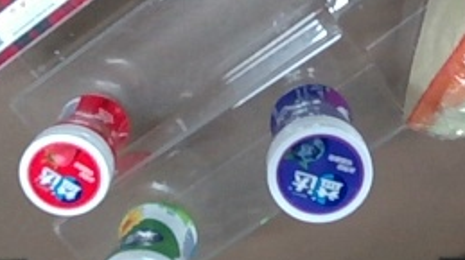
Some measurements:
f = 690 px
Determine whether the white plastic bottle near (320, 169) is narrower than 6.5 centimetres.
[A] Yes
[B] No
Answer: [A]
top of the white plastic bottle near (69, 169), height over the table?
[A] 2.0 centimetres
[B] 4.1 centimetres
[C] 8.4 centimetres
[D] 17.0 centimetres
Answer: [D]
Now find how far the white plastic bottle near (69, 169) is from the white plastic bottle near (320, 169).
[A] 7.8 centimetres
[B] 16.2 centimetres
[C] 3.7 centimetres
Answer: [B]
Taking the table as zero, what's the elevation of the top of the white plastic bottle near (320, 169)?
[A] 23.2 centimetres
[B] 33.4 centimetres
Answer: [A]
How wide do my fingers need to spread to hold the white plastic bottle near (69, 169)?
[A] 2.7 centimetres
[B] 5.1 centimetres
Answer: [B]
